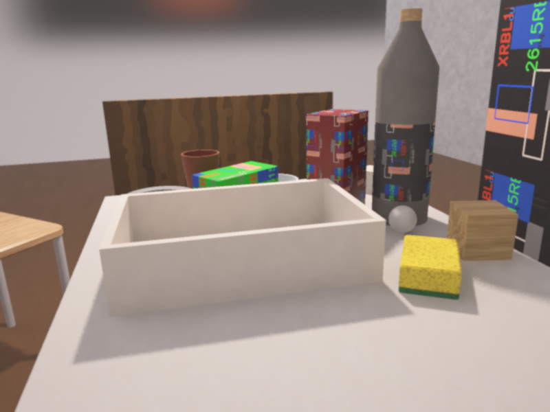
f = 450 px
Which one is closer up, the spot at (503,223) or the sponge at (430,267)?
Answer: sponge at (430,267)
How far is the box at (339,149) from me, looking through this camera? (in cm) Round it. Number only.
Answer: 68
Depth ordering question: the spot at (358,174) in front of the bottle at (405,121) relative to the camera? (Y/N)
Answer: N
